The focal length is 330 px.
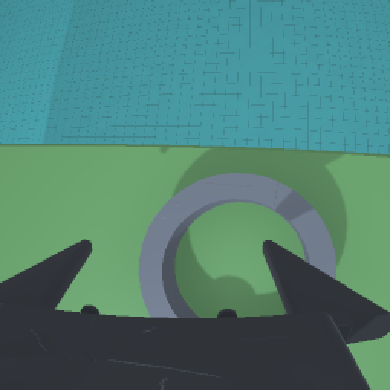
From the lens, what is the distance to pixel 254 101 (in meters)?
1.047

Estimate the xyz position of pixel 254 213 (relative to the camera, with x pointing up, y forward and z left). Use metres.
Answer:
(-0.011, 0.184, -0.034)

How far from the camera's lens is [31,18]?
1.334 metres

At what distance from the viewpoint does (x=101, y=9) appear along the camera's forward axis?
48.48 inches

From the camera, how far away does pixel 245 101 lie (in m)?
1.054

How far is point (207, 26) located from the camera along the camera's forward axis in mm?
1110

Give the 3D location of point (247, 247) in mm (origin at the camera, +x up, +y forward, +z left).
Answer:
(-30, 183, -29)

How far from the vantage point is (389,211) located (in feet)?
0.544

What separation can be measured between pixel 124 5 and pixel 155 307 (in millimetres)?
1377

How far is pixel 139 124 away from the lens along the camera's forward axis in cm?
113.4

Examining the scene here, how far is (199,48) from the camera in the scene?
1109 mm

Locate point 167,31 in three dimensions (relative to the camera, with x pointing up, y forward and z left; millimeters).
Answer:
(626, 1145, 104)

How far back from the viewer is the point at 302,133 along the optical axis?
1.003 m
